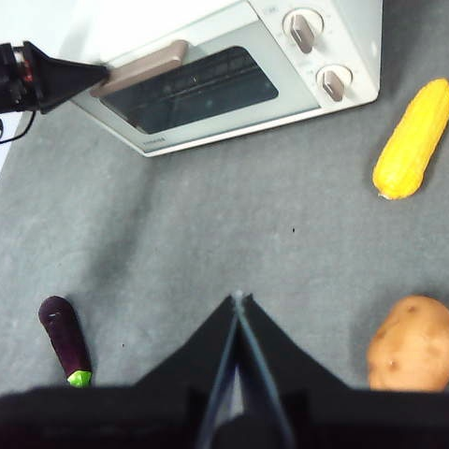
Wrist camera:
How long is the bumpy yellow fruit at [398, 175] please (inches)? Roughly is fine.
5 inches
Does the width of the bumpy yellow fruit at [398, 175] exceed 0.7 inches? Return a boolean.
true
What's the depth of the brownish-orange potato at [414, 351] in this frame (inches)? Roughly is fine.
13 inches
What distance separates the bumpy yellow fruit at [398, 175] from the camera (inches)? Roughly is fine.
16 inches
